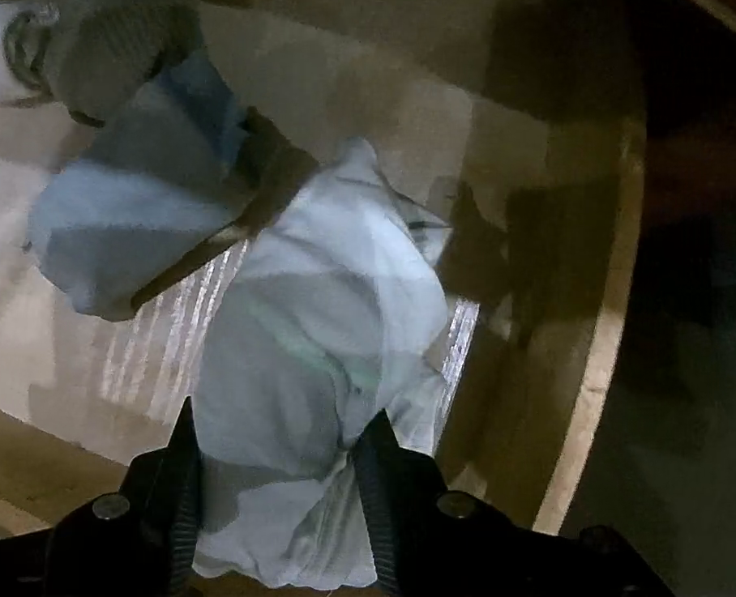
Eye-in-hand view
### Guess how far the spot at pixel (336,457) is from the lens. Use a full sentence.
The camera sees the spot at pixel (336,457) at a depth of 10 centimetres.

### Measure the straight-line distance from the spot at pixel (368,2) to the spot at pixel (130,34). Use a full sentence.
A straight line from the spot at pixel (368,2) to the spot at pixel (130,34) would be 11 centimetres long.

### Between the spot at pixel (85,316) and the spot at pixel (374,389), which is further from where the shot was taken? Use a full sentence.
Of the spot at pixel (374,389) and the spot at pixel (85,316), the one farther from the camera is the spot at pixel (85,316).

